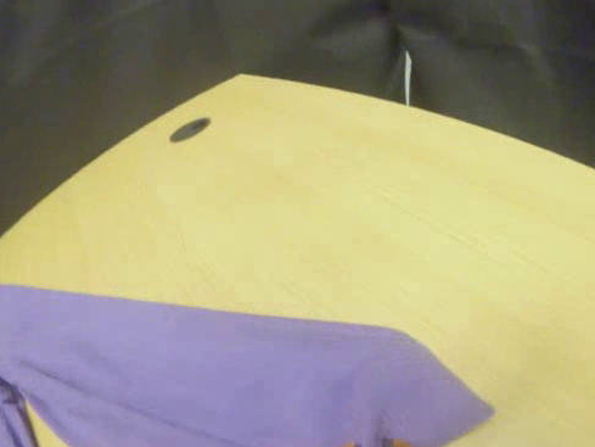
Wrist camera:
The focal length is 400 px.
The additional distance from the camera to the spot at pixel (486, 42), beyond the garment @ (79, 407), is 260 millimeters.
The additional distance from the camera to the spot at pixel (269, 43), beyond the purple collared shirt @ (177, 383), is 368 millimeters.
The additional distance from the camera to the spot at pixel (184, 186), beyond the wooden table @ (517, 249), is 155 millimeters.
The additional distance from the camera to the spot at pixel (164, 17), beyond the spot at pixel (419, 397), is 333 millimeters.
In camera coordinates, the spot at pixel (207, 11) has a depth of 486 millimeters.
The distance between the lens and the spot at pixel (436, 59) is 523 millimeters.
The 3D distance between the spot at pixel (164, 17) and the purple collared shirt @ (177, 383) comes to 532 millimeters.
